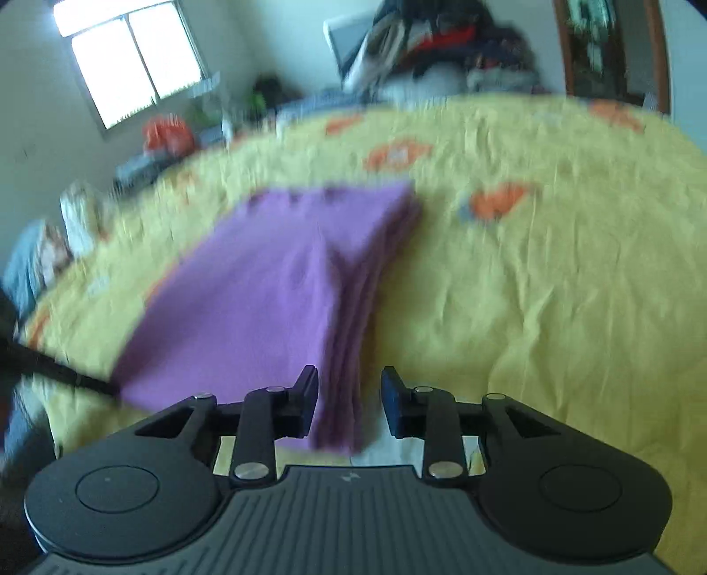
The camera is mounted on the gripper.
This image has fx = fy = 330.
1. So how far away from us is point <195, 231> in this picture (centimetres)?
47 cm or so.
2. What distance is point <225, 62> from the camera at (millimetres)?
2272 mm, roughly.
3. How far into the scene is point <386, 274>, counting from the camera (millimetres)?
It's 254 mm away.
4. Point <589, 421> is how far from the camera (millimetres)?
The depth is 125 mm.
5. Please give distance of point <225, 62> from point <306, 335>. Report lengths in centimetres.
I'd say 319 cm.
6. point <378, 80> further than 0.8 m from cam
Yes
